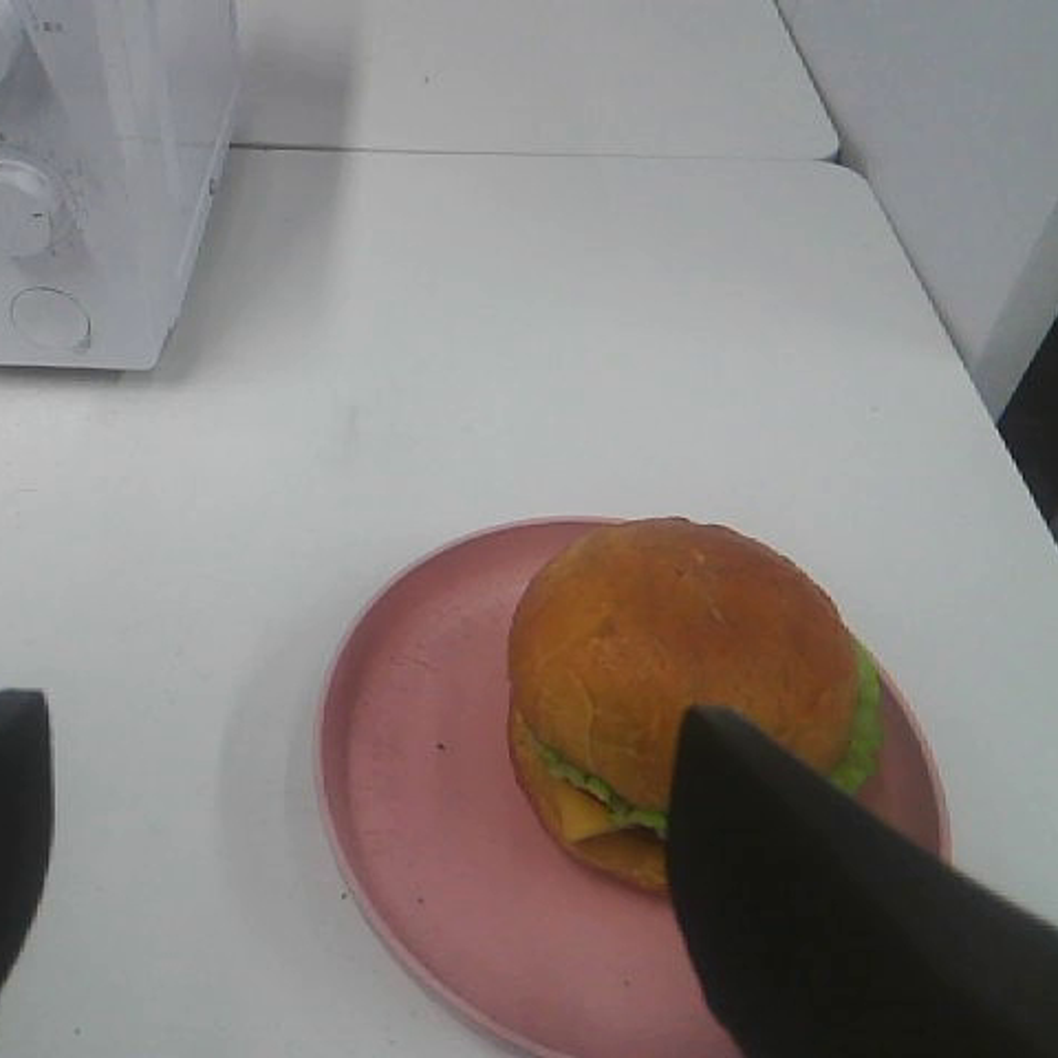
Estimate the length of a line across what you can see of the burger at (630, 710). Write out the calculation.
Actual span ≈ 11.0 cm
Opposite edges: (517, 770), (833, 604)
Span in the image = √((833 - 517)² + (770 - 604)²) = 357 px
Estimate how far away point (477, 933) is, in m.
0.349
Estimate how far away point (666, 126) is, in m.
0.705
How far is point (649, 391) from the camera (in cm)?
53.9
